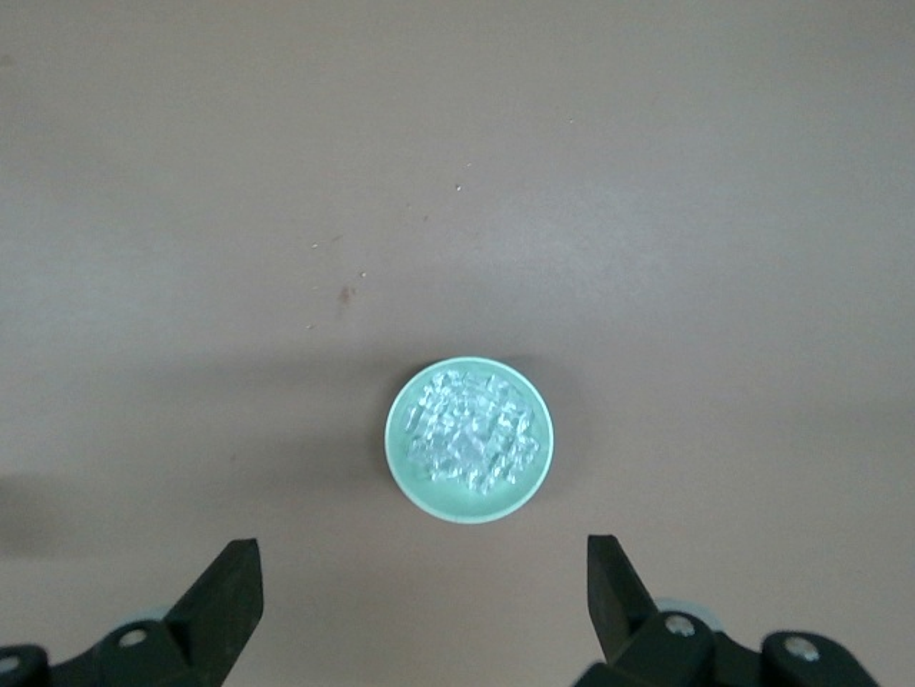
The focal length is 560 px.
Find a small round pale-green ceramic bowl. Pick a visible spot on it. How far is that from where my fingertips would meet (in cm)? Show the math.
Where the fingertips would meet: pixel (424, 547), depth ~ 16.4 cm
Small round pale-green ceramic bowl: pixel (469, 437), depth ~ 47.1 cm
Forward = object depth - fingertip depth = 47.1 - 16.4 = 30.7 cm
Right of the fingertips ~ 1.8 cm
Down from the fingertips ~ 1.8 cm
Straight-line distance = sqrt(forward**2 + right**2 + down**2) = sqrt(30.7**2 + 1.8**2 + 1.8**2) = 30.8 cm
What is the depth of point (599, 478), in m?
0.494
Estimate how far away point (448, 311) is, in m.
0.487
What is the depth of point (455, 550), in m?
0.504
